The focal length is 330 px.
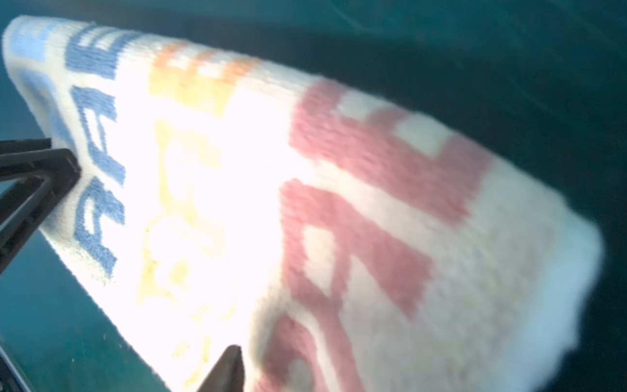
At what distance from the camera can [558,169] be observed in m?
0.066

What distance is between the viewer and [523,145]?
0.069 meters

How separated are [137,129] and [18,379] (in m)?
0.392

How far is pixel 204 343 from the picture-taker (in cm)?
13.2

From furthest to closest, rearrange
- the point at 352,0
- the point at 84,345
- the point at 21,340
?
the point at 21,340
the point at 84,345
the point at 352,0

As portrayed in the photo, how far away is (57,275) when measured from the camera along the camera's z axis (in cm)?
23.8

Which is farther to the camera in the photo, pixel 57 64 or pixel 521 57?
pixel 57 64

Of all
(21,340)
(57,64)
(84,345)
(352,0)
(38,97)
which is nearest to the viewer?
(352,0)

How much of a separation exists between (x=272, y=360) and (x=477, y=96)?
97 mm

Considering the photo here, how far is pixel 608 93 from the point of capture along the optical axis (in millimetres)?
60

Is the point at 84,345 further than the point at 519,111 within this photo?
Yes

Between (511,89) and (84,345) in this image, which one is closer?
(511,89)

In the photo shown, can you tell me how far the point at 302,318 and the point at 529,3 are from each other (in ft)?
0.309

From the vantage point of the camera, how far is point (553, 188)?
0.220 ft

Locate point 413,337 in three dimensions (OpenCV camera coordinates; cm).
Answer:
(2.4, 3.1, 8.0)

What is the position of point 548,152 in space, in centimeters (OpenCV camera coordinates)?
(4.8, -0.8, 6.6)

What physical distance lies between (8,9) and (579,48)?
0.317 meters

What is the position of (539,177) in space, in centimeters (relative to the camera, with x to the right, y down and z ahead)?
(4.7, -0.4, 6.8)

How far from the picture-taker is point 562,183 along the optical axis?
66 mm

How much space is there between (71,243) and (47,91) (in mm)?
74

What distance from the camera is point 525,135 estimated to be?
68 millimetres

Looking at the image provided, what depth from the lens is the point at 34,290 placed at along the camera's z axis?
275 mm
